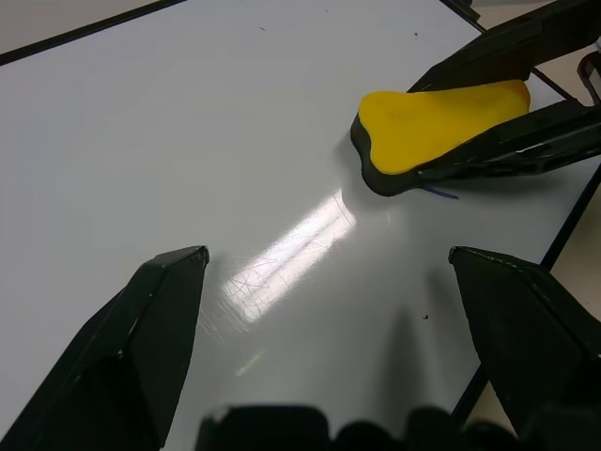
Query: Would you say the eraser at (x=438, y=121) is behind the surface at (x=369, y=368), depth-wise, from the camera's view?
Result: Yep
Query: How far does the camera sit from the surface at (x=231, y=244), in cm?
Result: 12.4 centimeters
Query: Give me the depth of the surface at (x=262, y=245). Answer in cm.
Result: 12.6 centimeters
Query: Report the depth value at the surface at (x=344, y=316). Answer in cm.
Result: 11.9 centimeters
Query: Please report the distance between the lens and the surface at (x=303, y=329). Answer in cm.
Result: 11.5 centimeters
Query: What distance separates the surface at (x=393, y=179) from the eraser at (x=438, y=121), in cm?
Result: 2.9 centimeters
